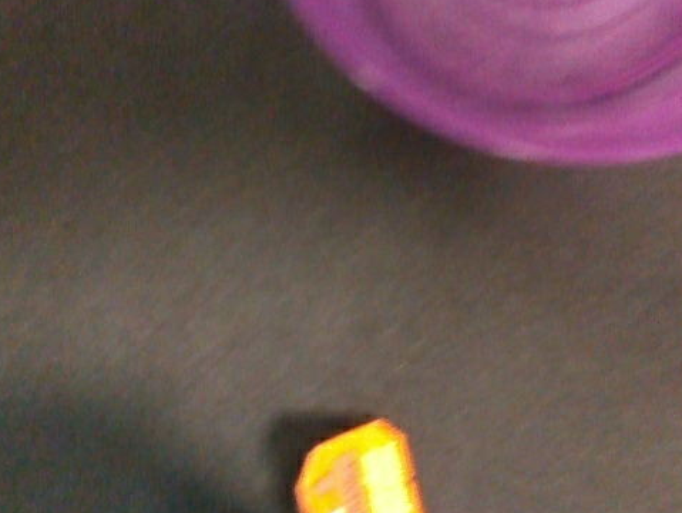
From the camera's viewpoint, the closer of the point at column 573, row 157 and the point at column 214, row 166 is the point at column 573, row 157.
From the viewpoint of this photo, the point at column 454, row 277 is 181 millimetres away.
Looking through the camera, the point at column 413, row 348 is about 181 millimetres away.
